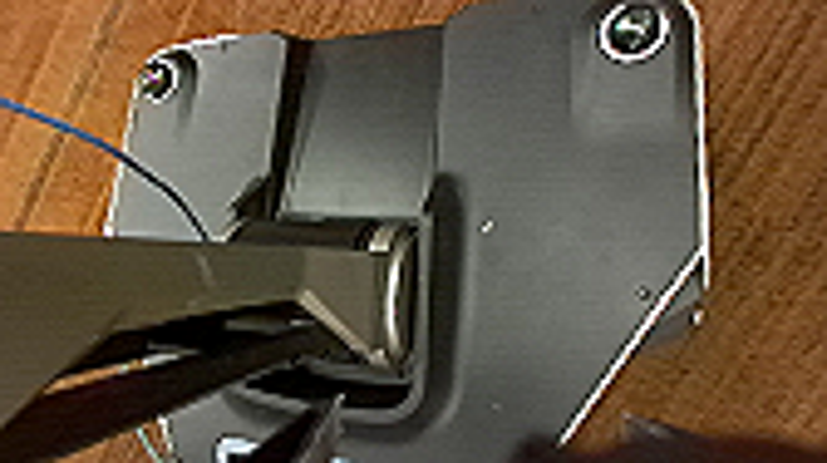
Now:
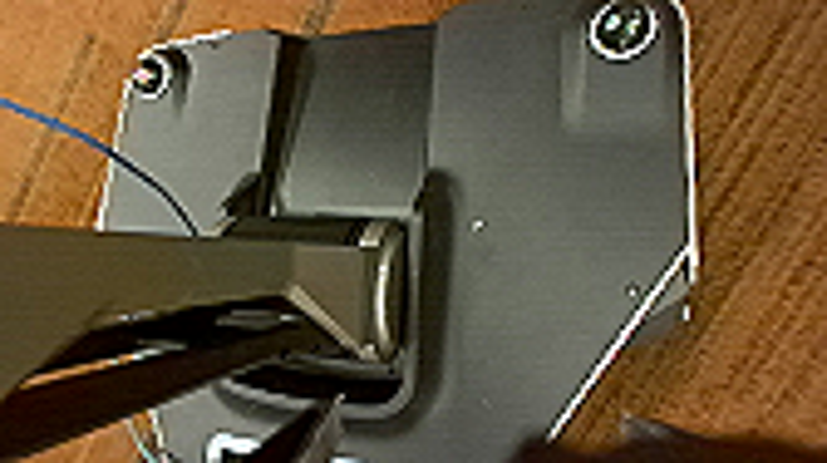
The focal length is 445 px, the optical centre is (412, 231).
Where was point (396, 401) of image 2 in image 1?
[405, 406]
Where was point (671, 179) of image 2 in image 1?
[683, 181]
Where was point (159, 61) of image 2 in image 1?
[169, 66]
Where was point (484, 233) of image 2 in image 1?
[494, 235]
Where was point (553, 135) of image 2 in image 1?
[563, 136]
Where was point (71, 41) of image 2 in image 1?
[81, 47]
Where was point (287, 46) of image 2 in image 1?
[296, 47]
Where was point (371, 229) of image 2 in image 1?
[381, 233]
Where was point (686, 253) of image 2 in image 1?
[701, 254]
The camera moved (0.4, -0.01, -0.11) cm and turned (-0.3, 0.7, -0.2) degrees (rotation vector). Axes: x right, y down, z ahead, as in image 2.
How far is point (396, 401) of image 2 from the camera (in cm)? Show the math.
Match in image 1: (405, 406)
Lens distortion: small
Corrected for the turn = (405, 406) rotated by (0.3, -0.7, 0.2) degrees = (399, 403)
Parallax in x = 399 − 396 = 3 px, too small to triangulate
Depth ≈ 39.0 cm
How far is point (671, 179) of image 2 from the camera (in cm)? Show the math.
Match in image 1: (683, 181)
Lens distortion: small
Corrected for the turn = (683, 181) rotated by (0.3, -0.7, 0.2) degrees = (676, 180)
Parallax in x = 676 − 671 = 5 px, too small to triangulate
Depth ≈ 37.7 cm
